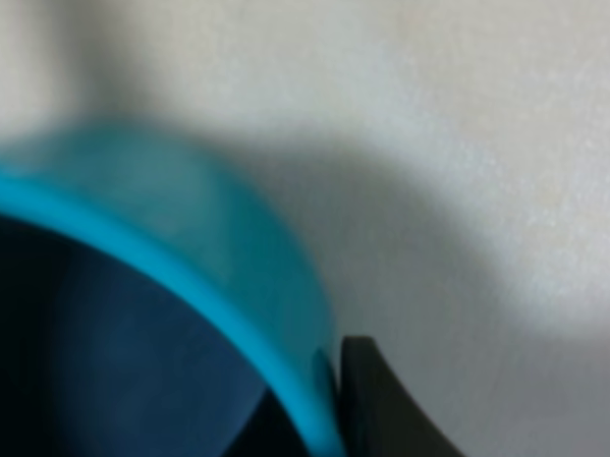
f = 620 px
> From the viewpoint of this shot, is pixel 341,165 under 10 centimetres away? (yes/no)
No
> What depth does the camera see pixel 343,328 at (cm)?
Its depth is about 14.1 centimetres.
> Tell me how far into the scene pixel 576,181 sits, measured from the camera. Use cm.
Depth: 12.4 centimetres.
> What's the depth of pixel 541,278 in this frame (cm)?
I'd say 13.1 centimetres.
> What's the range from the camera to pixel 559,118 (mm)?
121 millimetres or so.
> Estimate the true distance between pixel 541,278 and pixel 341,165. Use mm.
~48 millimetres
